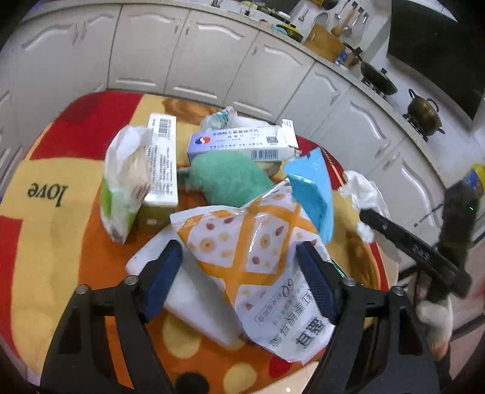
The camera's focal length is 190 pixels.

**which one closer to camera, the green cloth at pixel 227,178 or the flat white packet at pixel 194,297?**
flat white packet

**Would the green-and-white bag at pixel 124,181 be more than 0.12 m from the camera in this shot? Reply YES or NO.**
NO

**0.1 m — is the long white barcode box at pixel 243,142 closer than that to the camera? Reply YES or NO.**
NO

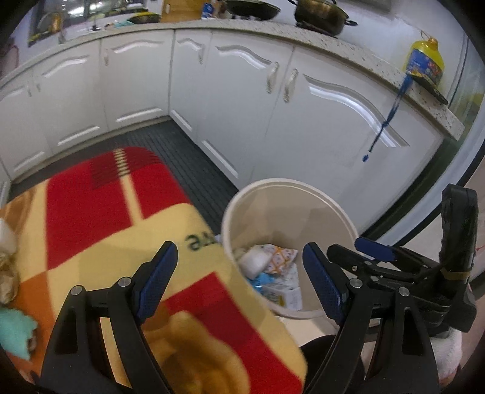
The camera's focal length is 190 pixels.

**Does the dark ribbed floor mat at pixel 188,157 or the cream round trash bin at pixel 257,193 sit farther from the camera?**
dark ribbed floor mat

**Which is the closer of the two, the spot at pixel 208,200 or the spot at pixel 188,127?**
spot at pixel 208,200

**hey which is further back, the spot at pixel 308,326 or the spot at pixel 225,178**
spot at pixel 225,178

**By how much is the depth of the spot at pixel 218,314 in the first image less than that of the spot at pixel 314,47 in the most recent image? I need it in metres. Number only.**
0.222

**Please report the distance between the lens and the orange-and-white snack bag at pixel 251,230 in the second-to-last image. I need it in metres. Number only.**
0.104

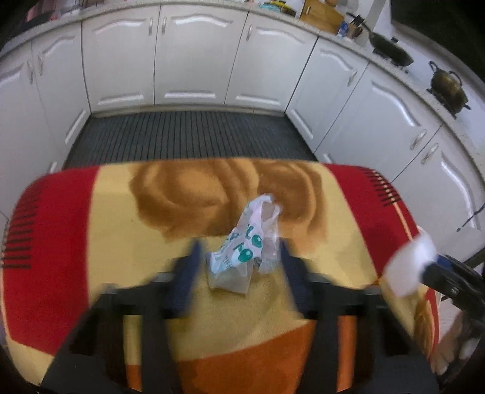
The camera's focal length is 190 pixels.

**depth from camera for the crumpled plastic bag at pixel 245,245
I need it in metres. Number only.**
0.094

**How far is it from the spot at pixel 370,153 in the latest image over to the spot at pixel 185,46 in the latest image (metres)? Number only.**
1.067

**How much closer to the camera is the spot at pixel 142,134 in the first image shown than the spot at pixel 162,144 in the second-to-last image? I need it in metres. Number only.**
0.957

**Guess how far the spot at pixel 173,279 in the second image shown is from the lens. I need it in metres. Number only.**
0.147

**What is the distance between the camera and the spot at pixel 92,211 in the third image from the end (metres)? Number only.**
0.129

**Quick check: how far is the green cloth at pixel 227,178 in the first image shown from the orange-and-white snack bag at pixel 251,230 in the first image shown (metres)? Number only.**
0.067

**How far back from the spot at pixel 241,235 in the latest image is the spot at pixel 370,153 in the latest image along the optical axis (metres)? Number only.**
0.564

